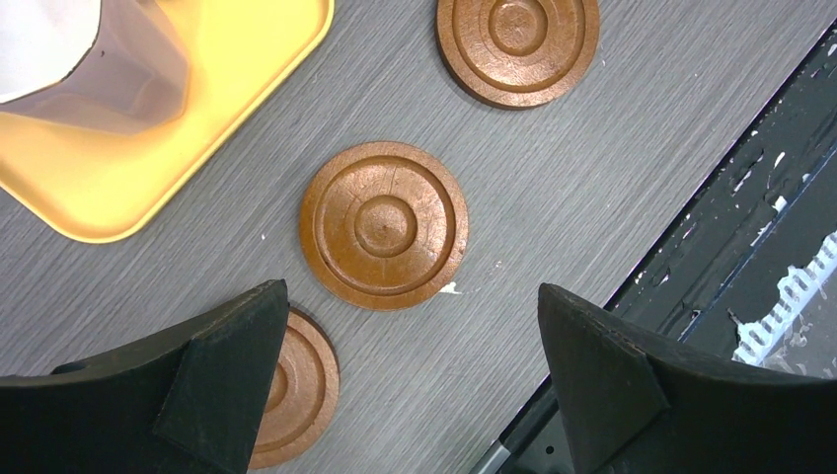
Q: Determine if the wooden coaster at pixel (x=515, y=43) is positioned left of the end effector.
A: No
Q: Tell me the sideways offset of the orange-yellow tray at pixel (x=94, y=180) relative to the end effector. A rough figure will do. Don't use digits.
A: Left: twenty centimetres
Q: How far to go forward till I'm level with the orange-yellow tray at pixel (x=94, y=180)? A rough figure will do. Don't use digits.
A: Eleven centimetres
